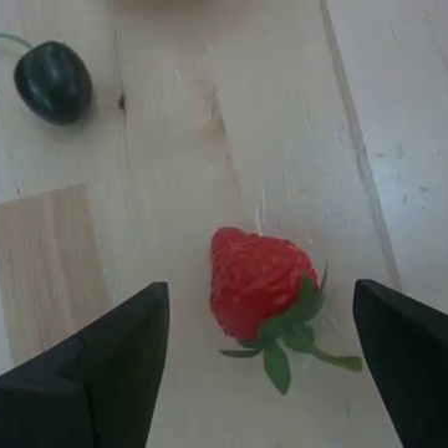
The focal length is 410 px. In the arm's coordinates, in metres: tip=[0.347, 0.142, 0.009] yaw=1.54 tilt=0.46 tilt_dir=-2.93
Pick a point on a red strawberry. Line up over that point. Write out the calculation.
Red strawberry: at (254, 289)
Where the gripper would land: (263, 295)
Offset right in the picture ≈ -0.002 m
Offset up in the picture ≈ 0.002 m
Picture right, in the arm's axes = (cos(yaw), sin(yaw)) = (cos(1.54), sin(1.54)) = (0.031, 1.000)
Picture up, in the arm's axes = (-sin(yaw), cos(yaw)) = (-1.000, 0.031)
Move = offset right × picture right + offset up × picture up = -0.002 × (0.031, 1.000) + 0.002 × (-1.000, 0.031) = (-0.002, -0.002) m
New position = tip + move = (0.347, 0.142) + (-0.002, -0.002) = (0.345, 0.140) m
Distance to move = √((-0.002)² + (-0.002)²) = 0.003 m
Already lined up (within 0.02 m)? 0.003 < 0.02, so yes
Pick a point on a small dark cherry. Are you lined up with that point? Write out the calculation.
Small dark cherry: at (55, 82)
Where the gripper would land: (263, 295)
Offset right in the picture ≈ -0.064 m
Offset up in the picture ≈ 0.065 m
Picture right, in the arm's axes = (cos(yaw), sin(yaw)) = (cos(1.54), sin(1.54)) = (0.031, 1.000)
Picture up, in the arm's axes = (-sin(yaw), cos(yaw)) = (-1.000, 0.031)
Move = offset right × picture right + offset up × picture up = -0.064 × (0.031, 1.000) + 0.065 × (-1.000, 0.031) = (-0.067, -0.062) m
New position = tip + move = (0.347, 0.142) + (-0.067, -0.062) = (0.280, 0.080) m
Distance to move = √((-0.067)² + (-0.062)²) = 0.091 m
Lined up (within 0.02 m)? 0.091 ≥ 0.02, so no
